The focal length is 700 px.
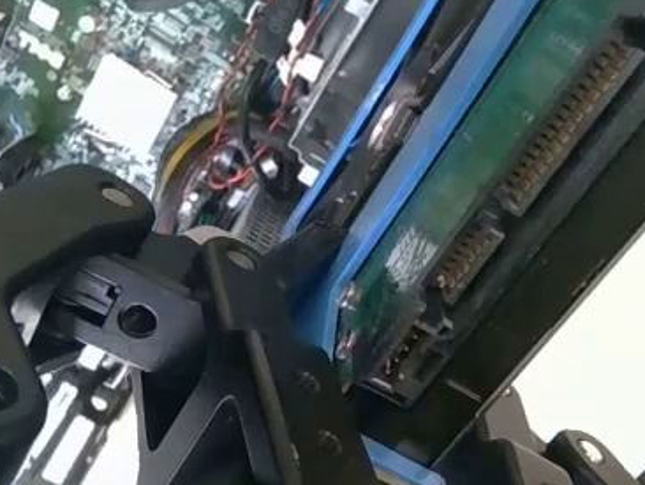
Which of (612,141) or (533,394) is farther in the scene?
(533,394)

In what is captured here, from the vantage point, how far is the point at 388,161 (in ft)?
0.491

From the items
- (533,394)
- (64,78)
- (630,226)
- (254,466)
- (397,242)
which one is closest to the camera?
(254,466)

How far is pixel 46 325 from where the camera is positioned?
0.105m

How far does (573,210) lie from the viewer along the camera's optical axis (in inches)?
3.98

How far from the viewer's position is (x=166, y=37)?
0.407 m

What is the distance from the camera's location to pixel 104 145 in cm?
42.9

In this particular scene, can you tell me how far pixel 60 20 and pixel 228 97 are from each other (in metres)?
0.117

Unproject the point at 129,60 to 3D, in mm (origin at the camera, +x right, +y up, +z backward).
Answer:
(-111, 104, -413)

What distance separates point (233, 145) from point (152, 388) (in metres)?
0.264

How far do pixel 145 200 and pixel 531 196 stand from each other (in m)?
0.061

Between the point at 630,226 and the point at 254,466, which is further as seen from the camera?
the point at 630,226

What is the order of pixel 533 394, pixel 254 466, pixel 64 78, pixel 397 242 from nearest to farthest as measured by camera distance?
pixel 254 466
pixel 397 242
pixel 64 78
pixel 533 394

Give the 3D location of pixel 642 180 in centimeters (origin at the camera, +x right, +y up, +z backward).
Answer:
(4.5, 0.9, -9.8)

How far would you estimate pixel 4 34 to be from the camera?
41.0cm

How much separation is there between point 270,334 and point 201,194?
0.966 ft

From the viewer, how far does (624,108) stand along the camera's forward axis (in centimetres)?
9.6

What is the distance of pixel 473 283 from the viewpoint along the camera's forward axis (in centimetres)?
10.8

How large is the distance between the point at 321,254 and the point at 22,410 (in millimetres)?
79

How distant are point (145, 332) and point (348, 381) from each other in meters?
0.034

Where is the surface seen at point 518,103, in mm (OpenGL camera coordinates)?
(30, 21, -108)

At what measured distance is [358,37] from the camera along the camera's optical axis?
10.99 inches

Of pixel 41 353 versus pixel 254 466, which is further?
pixel 41 353
